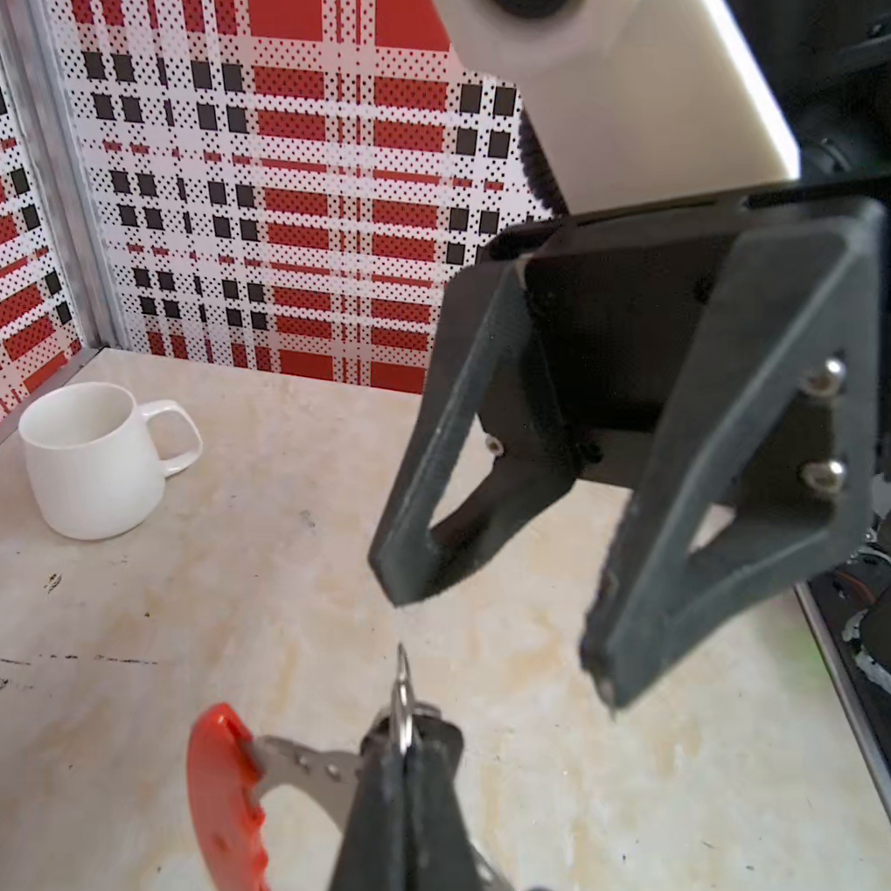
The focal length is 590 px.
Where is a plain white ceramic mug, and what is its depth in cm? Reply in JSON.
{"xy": [96, 465], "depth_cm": 42.9}
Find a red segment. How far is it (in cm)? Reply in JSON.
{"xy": [282, 13], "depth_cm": 51.9}
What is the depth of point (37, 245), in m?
0.626
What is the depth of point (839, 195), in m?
0.116
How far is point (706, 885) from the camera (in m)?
0.315
